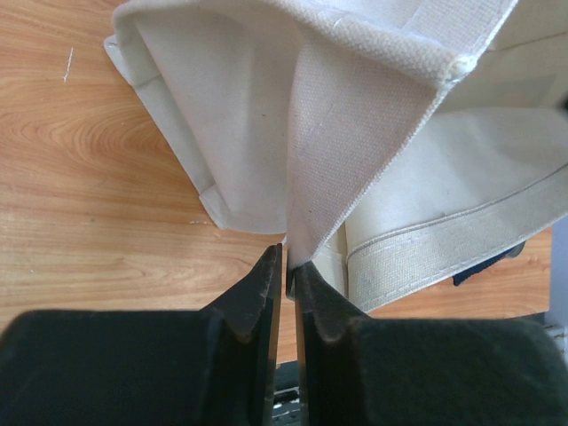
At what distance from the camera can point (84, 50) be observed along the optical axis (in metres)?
0.217

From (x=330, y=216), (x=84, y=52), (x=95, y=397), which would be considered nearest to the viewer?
(x=95, y=397)

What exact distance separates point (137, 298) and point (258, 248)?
0.322 ft

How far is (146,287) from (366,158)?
204 millimetres

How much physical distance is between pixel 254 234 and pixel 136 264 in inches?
3.60

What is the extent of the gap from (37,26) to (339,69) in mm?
215

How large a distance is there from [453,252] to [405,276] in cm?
2.8

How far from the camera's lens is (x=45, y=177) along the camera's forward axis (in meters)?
0.207

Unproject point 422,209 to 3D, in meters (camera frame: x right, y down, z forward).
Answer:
(0.066, -0.003, 0.172)

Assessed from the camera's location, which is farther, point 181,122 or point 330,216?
point 181,122

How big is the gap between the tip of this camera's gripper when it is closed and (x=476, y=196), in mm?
109

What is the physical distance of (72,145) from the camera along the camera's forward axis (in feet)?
0.703

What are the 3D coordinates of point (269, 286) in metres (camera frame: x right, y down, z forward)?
(-0.006, 0.020, 0.101)

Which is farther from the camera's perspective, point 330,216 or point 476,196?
point 476,196

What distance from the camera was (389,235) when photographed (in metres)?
0.159

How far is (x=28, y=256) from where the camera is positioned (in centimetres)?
20.3

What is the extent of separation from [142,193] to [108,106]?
0.197ft

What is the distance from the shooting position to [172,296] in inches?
9.80

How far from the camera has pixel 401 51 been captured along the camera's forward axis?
0.069m

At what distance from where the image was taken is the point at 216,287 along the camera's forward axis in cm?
26.7

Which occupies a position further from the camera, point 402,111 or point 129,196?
point 129,196

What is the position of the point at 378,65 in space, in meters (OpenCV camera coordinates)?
(0.020, -0.034, 0.077)

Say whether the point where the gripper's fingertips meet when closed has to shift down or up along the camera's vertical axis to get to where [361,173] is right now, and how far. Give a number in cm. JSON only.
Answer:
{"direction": "up", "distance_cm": 2.9}

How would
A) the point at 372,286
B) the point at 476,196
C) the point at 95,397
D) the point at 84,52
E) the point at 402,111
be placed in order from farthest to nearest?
the point at 84,52
the point at 476,196
the point at 372,286
the point at 402,111
the point at 95,397

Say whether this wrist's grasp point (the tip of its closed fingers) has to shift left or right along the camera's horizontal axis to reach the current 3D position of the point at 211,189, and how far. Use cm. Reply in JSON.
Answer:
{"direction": "left", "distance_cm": 5.7}

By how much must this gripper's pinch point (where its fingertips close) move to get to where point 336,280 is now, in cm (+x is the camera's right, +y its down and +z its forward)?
(2.3, 1.1, 1.3)

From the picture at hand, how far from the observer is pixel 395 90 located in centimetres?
7.6
